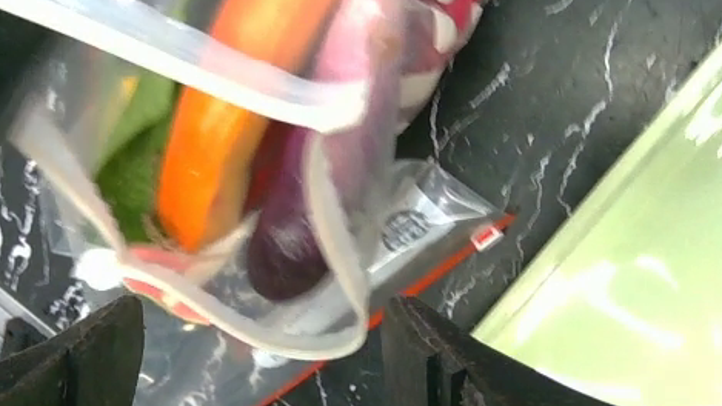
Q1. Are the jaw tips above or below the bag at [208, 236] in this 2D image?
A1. In the 2D image, the jaw tips are below the bag at [208, 236].

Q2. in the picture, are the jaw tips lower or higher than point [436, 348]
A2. In the picture, the jaw tips appear higher than point [436, 348].

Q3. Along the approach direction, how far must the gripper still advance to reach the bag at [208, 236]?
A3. Roughly 7.5 centimetres.

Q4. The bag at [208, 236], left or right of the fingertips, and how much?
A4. About 2.6 centimetres to the left, I think.

